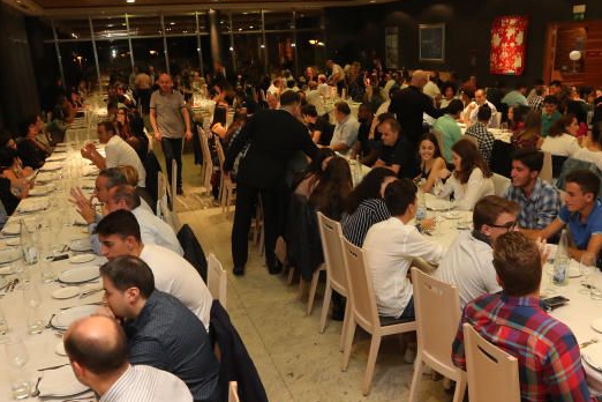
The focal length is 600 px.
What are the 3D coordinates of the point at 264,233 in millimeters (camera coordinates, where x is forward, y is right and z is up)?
(5871, -348, -335)

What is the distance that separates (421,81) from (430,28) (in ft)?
31.5

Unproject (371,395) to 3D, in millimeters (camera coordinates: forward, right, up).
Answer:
(3558, 440, -1199)

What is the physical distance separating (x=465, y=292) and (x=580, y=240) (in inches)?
40.3

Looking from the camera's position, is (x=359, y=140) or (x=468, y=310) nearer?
(x=468, y=310)

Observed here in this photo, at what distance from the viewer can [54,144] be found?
10.6 m

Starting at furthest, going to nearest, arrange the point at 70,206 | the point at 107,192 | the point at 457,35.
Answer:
the point at 457,35
the point at 70,206
the point at 107,192

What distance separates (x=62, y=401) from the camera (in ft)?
7.19

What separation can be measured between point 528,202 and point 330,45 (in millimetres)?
17849

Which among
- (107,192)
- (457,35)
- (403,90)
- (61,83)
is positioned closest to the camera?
(107,192)

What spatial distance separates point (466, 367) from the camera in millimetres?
2508

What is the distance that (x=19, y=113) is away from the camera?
41.2ft

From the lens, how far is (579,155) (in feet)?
17.6

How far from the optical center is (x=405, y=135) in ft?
22.4

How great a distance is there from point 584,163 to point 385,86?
26.5 feet

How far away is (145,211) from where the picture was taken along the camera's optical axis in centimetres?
411

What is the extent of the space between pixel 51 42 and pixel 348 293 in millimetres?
18933

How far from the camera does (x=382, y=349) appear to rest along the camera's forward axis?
4125mm

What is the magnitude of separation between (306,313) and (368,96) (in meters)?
7.97

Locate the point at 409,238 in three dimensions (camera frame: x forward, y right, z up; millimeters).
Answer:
(3419, 632, -222)

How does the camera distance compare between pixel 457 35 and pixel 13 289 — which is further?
pixel 457 35

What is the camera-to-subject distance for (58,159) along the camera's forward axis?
8.18 m

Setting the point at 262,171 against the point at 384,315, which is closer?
the point at 384,315
